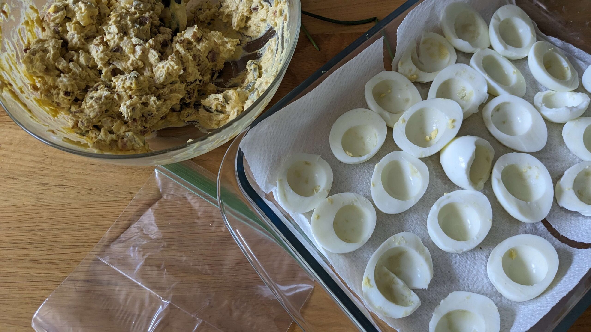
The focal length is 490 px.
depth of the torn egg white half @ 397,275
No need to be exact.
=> around 33 centimetres
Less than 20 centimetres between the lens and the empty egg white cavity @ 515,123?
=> nope
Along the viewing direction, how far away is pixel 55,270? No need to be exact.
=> around 35 centimetres
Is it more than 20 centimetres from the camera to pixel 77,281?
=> yep
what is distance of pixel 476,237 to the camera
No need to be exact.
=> around 34 centimetres
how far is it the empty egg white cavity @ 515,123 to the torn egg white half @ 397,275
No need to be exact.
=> around 15 centimetres
